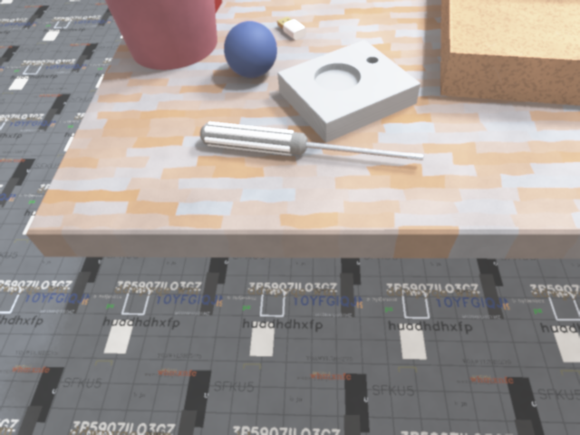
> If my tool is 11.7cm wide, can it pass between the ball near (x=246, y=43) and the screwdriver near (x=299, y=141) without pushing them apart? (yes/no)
no
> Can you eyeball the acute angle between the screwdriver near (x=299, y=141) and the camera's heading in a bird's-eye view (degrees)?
73 deg
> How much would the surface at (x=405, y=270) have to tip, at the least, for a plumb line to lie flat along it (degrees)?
90 deg
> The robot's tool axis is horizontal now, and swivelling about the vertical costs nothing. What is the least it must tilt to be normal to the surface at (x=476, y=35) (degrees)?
90 deg
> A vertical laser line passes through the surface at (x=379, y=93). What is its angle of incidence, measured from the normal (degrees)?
1 deg
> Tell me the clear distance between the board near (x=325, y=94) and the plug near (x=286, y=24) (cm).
5.8cm
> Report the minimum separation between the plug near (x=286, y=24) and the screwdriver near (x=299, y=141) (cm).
13.1cm
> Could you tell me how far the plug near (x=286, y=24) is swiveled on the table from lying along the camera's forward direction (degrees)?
29 deg
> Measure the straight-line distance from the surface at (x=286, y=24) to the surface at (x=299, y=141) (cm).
16.2cm
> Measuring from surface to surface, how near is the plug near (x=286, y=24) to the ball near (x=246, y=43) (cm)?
3.8cm
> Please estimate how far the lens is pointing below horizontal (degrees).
51 deg
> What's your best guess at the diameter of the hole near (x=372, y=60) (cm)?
1.0cm
